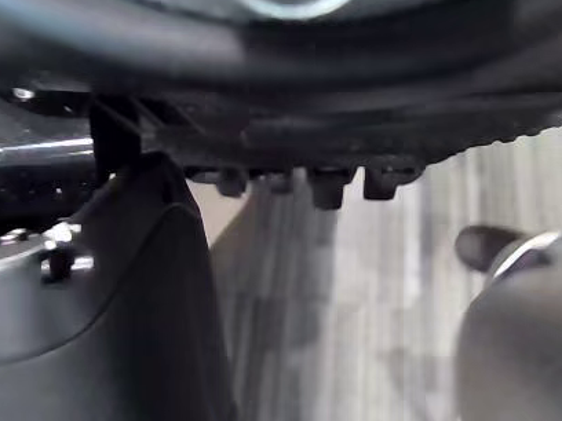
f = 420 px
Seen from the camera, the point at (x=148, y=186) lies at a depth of 6.5 centimetres.
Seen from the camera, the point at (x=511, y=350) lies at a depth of 14.1 centimetres.
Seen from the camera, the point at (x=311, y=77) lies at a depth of 5.3 centimetres.
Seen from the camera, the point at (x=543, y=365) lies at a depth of 13.3 centimetres.
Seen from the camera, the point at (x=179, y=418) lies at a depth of 6.6 centimetres.
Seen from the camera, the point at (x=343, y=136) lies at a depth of 7.3 centimetres.
